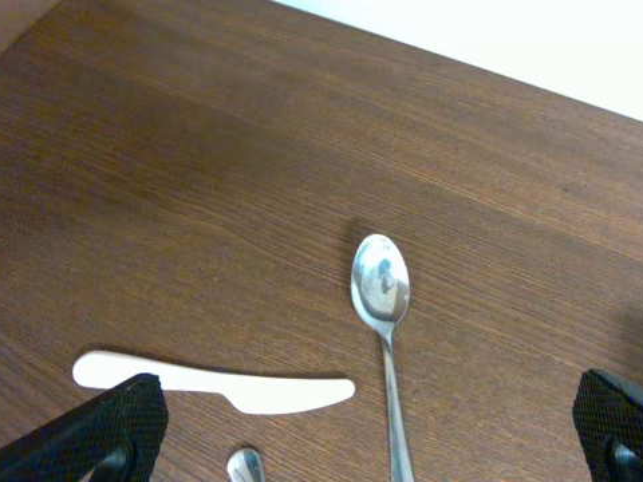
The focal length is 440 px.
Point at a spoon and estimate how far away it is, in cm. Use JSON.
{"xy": [379, 272], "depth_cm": 29.6}
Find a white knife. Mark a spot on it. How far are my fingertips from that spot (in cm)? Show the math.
Where the fingertips would meet: at (370, 396), depth: about 9.5 cm
White knife: at (263, 395), depth: about 27.6 cm
Forward = object depth - fingertip depth = 27.6 - 9.5 = 18.1 cm
Right of the fingertips: about -7.0 cm
Down from the fingertips: about 6.4 cm
Straight-line distance = sqrt(forward^2 + right^2 + down^2) = sqrt(18.1^2 + (-7.0)^2 + 6.4^2) = 20.4 cm
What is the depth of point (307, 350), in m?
0.292
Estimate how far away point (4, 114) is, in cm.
36.5
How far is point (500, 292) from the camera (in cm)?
31.7
